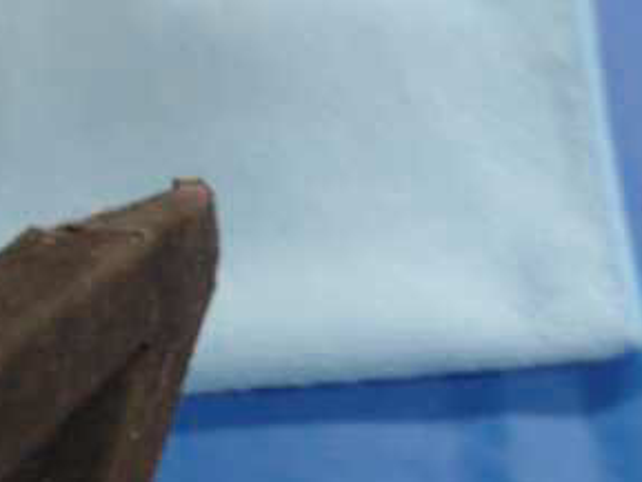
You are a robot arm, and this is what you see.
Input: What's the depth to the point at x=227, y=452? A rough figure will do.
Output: It's 30 cm away.
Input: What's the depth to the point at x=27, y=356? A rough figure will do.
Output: It's 11 cm away.
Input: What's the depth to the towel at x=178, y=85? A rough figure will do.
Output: It's 33 cm away.
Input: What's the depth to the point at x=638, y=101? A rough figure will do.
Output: It's 33 cm away.
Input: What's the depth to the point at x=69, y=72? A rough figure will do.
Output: It's 34 cm away.
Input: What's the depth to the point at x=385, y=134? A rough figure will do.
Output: It's 32 cm away.
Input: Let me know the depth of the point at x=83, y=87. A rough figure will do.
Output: Roughly 34 cm.
